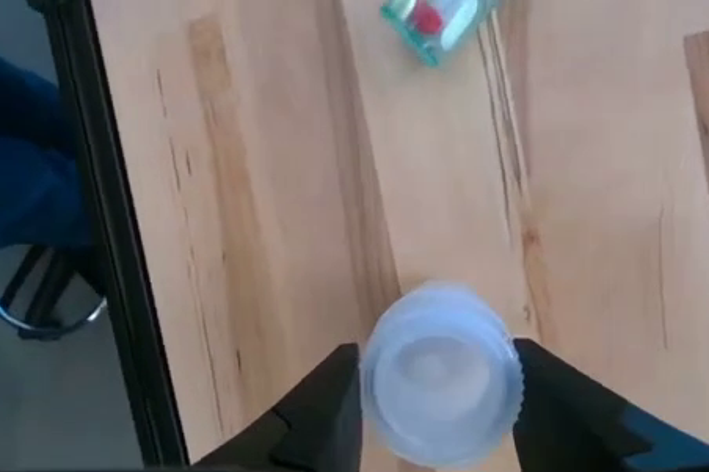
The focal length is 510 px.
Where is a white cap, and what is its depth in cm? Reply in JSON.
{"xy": [441, 361], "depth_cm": 9.5}
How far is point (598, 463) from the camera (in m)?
0.06
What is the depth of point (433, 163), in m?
0.15
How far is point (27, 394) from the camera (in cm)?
131.0
